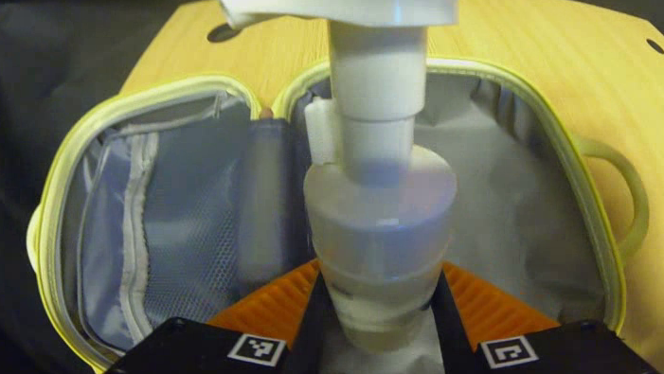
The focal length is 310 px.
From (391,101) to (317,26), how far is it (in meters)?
0.384

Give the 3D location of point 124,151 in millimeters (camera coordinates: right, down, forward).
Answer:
(-219, -29, 262)

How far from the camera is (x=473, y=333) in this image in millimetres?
84

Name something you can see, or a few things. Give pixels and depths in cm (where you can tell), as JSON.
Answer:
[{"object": "white pump bottle", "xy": [378, 173], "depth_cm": 8.7}, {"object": "pale wooden table", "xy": [611, 69], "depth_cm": 28.9}, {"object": "open suitcase", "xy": [592, 211]}, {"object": "mesh zip pocket", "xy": [156, 221]}]

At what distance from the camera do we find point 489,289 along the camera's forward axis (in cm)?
11.3

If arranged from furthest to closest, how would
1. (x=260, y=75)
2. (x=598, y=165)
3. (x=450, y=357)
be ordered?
(x=260, y=75), (x=598, y=165), (x=450, y=357)

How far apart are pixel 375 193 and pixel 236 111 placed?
0.203 metres

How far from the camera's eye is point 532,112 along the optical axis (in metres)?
0.209

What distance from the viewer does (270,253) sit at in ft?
0.535

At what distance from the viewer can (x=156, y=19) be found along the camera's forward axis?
0.428m

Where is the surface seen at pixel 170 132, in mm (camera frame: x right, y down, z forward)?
(-159, -53, 263)

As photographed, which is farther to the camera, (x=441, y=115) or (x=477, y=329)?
(x=441, y=115)

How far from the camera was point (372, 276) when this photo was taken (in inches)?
3.83

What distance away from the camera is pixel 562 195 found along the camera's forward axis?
0.606 feet

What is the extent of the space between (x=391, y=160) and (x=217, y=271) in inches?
6.67

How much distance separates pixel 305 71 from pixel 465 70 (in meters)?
0.137

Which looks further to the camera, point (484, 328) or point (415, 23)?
point (484, 328)

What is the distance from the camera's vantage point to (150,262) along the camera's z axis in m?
0.209
